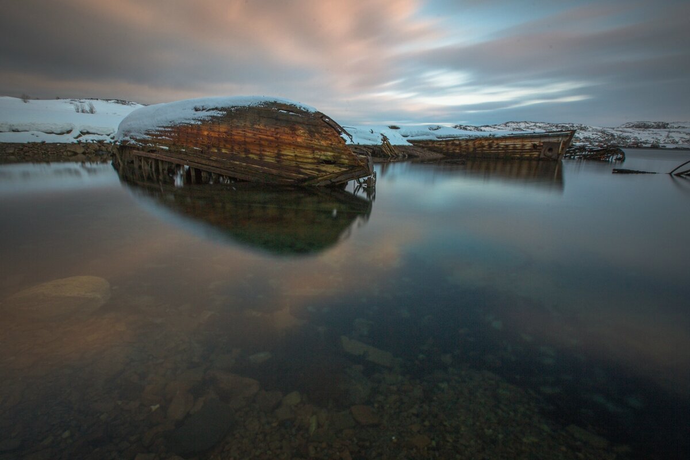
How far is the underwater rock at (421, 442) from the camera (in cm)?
217.2
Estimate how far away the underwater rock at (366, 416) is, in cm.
238.3
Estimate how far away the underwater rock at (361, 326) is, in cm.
353.1
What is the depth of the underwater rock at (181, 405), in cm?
240.8
